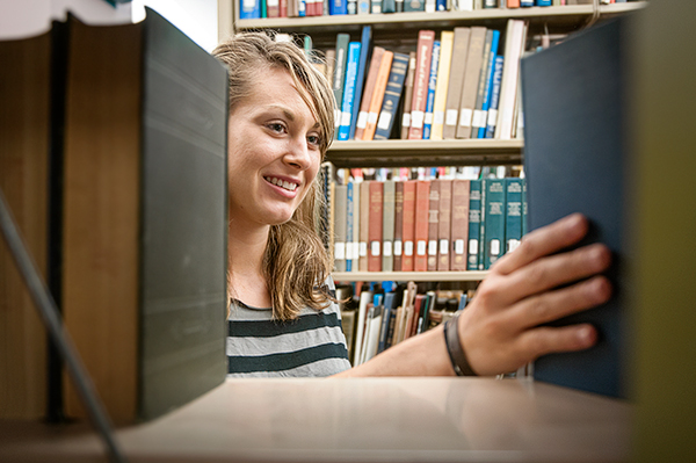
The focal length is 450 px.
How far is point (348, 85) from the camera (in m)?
1.56
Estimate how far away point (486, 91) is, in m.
1.53
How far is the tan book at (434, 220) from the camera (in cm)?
153.7
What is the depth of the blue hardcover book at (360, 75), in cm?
156.2
